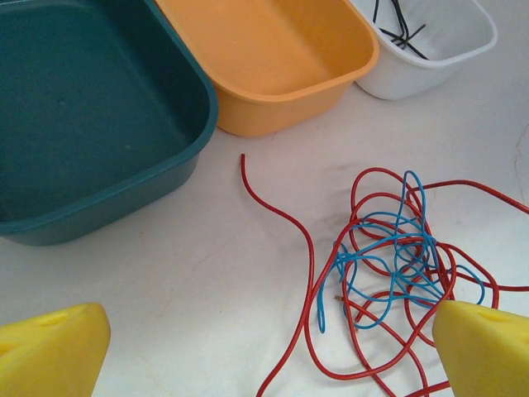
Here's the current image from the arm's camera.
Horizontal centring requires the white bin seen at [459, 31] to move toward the left.
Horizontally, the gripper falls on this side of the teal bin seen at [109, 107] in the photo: right
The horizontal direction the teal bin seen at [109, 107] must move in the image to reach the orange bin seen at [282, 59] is right.
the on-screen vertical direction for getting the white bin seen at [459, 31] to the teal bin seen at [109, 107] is down
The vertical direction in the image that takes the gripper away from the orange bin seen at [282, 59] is down.
